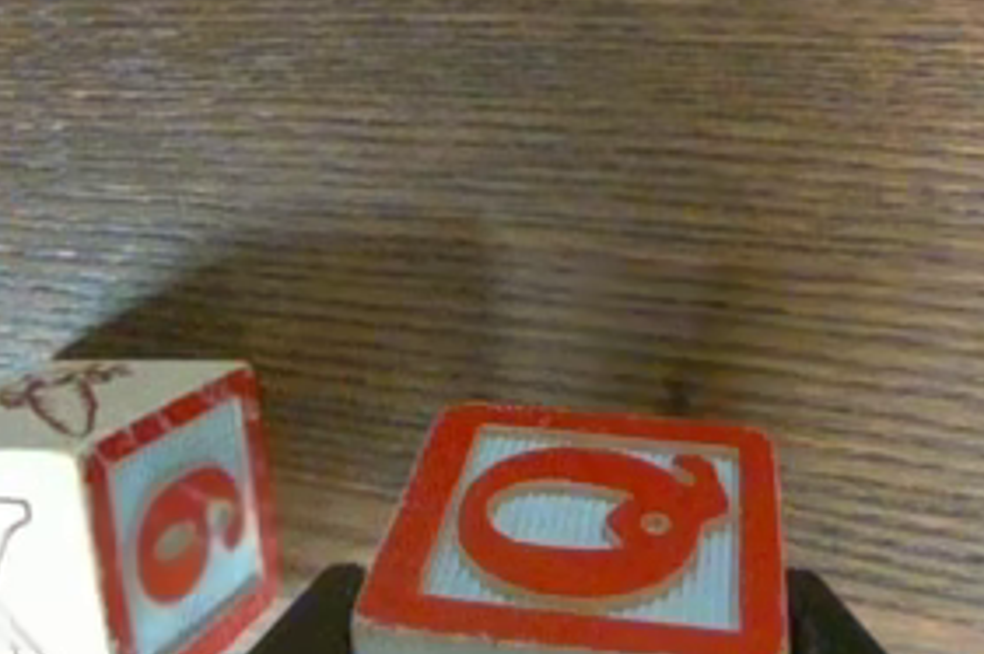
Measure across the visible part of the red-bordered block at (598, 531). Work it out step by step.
True size ≈ 2.8 cm
Edge pixels: (399, 512), (779, 549)
Size in the image = √((779 - 399)² + (549 - 512)²) = 382 px
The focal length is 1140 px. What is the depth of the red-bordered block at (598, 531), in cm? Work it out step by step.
Depth = focal length × true size / size in the image = 1140 × 2.8 / 382 = 8.4 cm
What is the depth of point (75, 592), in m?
0.105
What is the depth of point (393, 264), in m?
0.125
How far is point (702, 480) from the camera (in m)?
0.090
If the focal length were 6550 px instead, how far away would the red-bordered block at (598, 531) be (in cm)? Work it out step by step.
Depth = focal length × true size / size in the image = 6550 × 2.8 / 382 = 48.0 cm
